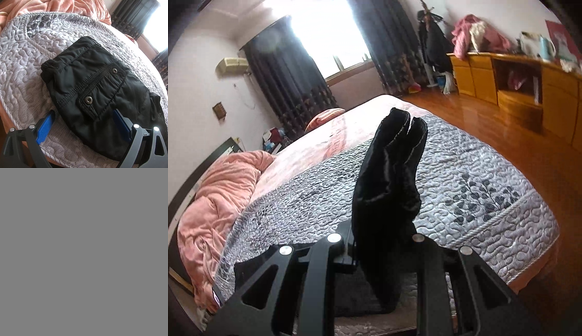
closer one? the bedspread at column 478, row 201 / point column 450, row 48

the bedspread at column 478, row 201

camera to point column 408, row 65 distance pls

~284 centimetres

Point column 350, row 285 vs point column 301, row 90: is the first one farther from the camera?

nope

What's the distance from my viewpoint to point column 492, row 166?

~38 centimetres

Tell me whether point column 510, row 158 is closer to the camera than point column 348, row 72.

yep

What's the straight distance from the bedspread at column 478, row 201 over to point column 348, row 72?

~332 centimetres

